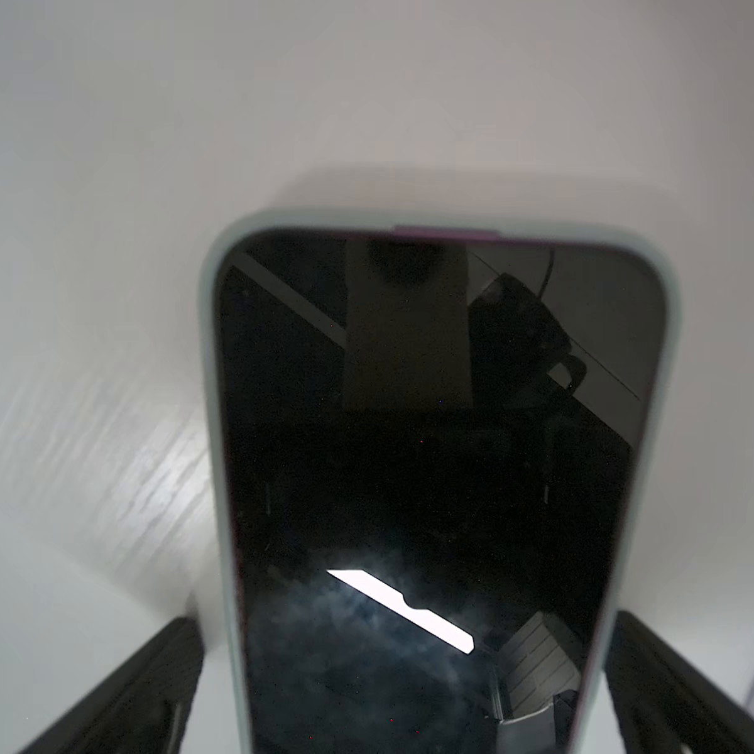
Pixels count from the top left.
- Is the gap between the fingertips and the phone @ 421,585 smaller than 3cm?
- yep
